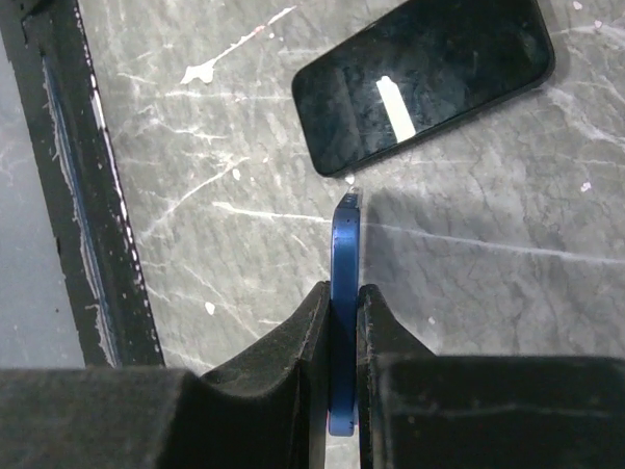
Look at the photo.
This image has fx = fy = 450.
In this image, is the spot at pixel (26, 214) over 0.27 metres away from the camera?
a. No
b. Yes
b
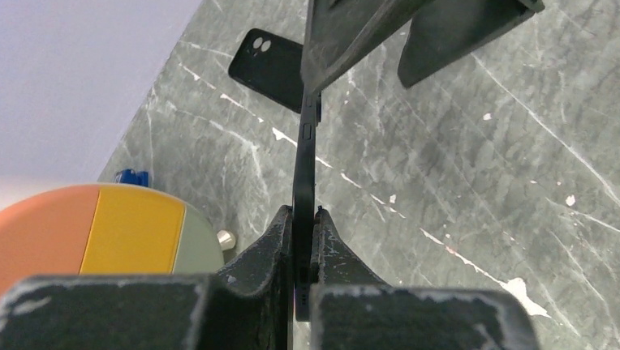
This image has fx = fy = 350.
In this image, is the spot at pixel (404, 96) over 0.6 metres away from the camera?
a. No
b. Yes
a
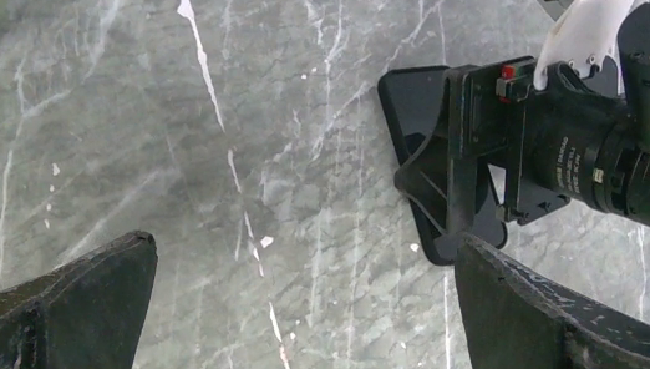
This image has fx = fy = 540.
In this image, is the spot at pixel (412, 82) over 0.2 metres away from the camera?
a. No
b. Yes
b
